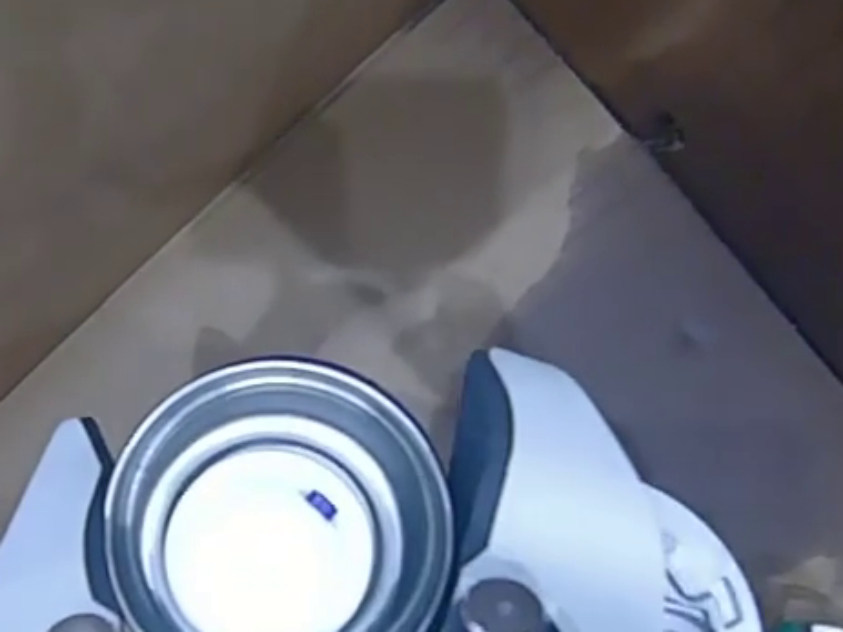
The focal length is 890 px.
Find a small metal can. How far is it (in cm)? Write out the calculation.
Position in the image: (281, 538)
Opposite edges: (106, 532), (452, 532)
Size in the image = 452 - 106 = 346 px
Actual size ~ 4.0 cm
Depth = focal length * actual size / size in the image = 890 * 4.0 / 346 = 10.3 cm
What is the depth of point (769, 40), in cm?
12.8
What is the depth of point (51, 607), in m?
0.093
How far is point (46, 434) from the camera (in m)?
0.209
